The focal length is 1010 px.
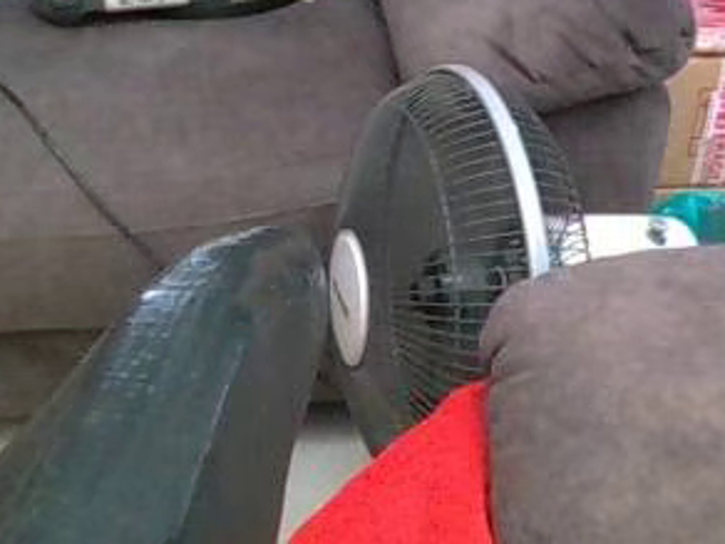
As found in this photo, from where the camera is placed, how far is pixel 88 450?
0.065 m

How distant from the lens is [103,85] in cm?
96.4

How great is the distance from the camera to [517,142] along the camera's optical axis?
2.120ft

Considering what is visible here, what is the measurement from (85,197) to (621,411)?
0.629 meters

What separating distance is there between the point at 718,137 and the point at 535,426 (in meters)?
0.831

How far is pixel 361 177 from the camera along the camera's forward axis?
789 millimetres

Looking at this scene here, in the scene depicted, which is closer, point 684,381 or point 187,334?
point 187,334

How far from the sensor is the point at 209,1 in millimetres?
1061

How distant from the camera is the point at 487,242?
0.676m

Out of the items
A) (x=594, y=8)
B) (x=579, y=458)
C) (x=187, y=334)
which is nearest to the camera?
(x=187, y=334)

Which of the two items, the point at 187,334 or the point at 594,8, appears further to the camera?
the point at 594,8

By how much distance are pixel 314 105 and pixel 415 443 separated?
1.524 ft

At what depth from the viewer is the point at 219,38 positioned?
1.031 metres

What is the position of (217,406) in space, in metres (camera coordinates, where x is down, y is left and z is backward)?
(0.009, 0.010, -0.070)

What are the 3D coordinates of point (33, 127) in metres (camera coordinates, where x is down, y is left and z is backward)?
(-0.134, 0.299, -0.941)

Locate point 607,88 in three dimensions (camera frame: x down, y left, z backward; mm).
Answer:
(-168, -223, -883)

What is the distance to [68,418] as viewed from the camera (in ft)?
0.224

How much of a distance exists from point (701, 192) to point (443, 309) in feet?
1.807

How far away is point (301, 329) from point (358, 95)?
89.4 cm

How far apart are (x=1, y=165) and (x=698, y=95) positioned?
2.489 ft

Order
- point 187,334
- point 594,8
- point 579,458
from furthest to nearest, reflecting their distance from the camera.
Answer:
point 594,8 > point 579,458 > point 187,334

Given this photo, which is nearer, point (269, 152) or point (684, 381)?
point (684, 381)

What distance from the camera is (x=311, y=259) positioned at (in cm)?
10.2
